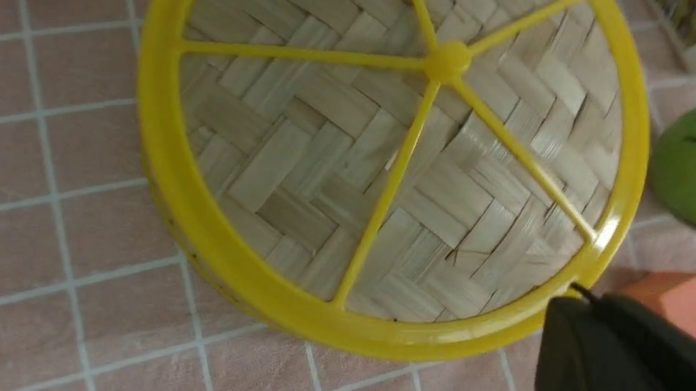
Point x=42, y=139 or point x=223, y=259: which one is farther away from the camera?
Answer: Point x=42, y=139.
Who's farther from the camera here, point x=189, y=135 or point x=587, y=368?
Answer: Point x=189, y=135.
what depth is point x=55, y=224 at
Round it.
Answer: Approx. 12 inches.
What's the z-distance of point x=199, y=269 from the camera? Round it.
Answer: Approx. 11 inches.
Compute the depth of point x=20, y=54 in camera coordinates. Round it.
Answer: Approx. 12 inches.
